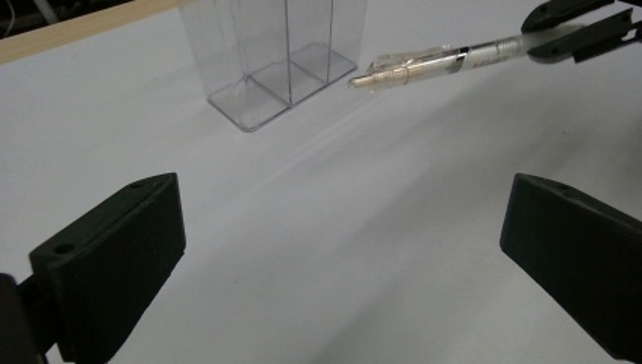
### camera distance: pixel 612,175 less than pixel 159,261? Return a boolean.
false

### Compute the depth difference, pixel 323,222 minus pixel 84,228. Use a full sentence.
Relative to pixel 84,228, pixel 323,222 is further back by 13.6 cm.

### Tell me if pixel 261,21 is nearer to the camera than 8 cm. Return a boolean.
false

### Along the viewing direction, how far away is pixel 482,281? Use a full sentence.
Pixel 482,281 is at a depth of 17.9 cm.

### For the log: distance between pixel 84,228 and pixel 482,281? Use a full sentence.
Taking depth into account, pixel 84,228 and pixel 482,281 are 18.3 cm apart.

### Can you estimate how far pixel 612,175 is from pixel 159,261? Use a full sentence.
Measured point to point, pixel 159,261 and pixel 612,175 are 28.4 cm apart.

